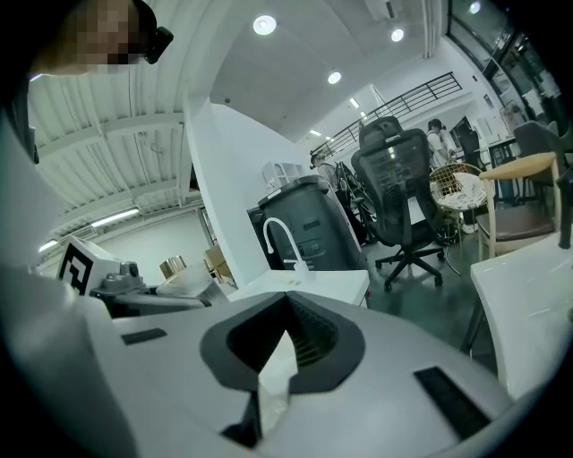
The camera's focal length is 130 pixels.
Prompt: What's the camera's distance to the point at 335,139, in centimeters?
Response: The point at 335,139 lies at roughly 494cm from the camera.

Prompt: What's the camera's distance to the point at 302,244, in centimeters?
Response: The point at 302,244 lies at roughly 99cm from the camera.

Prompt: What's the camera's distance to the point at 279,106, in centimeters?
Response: The point at 279,106 lies at roughly 393cm from the camera.

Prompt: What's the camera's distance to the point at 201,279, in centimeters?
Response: The point at 201,279 lies at roughly 13cm from the camera.

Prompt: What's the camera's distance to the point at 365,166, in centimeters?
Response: The point at 365,166 lies at roughly 69cm from the camera.

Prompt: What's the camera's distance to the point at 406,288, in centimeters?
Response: The point at 406,288 lies at roughly 78cm from the camera.

